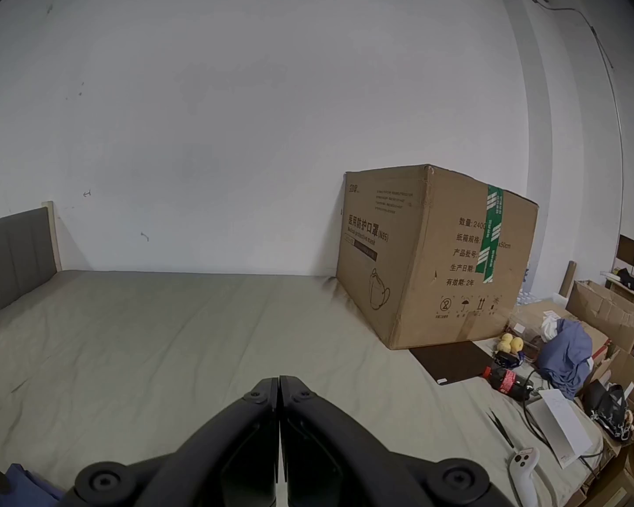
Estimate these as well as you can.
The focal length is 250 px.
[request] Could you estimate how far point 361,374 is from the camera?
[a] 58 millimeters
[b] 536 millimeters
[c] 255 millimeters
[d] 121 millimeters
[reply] b
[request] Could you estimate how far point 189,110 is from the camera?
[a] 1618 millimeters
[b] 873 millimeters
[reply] b
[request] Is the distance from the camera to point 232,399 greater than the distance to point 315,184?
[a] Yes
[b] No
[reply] b
